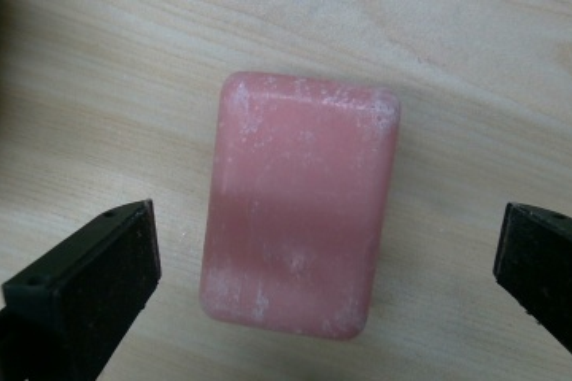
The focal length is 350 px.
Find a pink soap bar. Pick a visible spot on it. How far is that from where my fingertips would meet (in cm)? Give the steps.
Where the fingertips would meet: pixel (322, 210), depth ≈ 11.2 cm
Pink soap bar: pixel (309, 130), depth ≈ 9.7 cm
Ahead = object depth - fingertip depth = 9.7 - 11.2 = -1.5 cm
Right of the fingertips ≈ -0.5 cm
Down from the fingertips ≈ -2.3 cm
Straight-line distance = √(ahead² + right² + down²) = √((-1.5)² + (-0.5)² + (-2.3)²) = 2.8 cm
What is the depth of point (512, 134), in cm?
12.1
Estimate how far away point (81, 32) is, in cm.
13.1
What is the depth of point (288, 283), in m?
0.102
